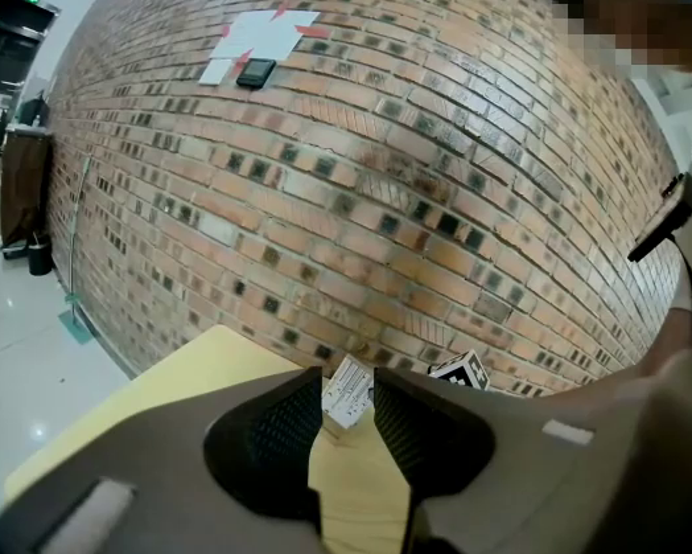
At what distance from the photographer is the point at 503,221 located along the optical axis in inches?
15.48

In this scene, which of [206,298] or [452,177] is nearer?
[452,177]

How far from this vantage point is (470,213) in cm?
39.9

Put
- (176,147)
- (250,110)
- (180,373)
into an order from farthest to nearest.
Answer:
(176,147), (250,110), (180,373)

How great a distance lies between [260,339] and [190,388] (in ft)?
0.759

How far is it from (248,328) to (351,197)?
0.444 metres

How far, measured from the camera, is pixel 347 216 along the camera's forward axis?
429 millimetres

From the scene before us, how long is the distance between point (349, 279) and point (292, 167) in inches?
11.54

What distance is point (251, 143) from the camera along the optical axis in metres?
0.407

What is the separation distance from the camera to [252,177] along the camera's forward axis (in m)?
0.427

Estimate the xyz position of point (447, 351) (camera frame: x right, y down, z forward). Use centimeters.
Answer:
(26.9, 19.7, 48.1)

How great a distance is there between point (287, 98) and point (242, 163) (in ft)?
0.638

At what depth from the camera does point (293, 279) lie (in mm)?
475

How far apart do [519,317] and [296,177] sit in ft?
2.231

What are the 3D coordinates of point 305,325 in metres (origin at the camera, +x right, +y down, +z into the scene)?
(-0.104, 0.127, 0.501)

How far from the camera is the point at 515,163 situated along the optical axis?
1.167 ft

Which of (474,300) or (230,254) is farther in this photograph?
(230,254)

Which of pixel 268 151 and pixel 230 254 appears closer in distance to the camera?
pixel 268 151

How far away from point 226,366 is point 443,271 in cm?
55.8

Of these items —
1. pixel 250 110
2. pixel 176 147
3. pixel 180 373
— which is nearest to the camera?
pixel 180 373

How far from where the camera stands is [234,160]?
42.0 cm

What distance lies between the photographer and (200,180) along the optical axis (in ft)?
1.438

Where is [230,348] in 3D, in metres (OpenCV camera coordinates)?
(-0.304, 0.189, 0.465)
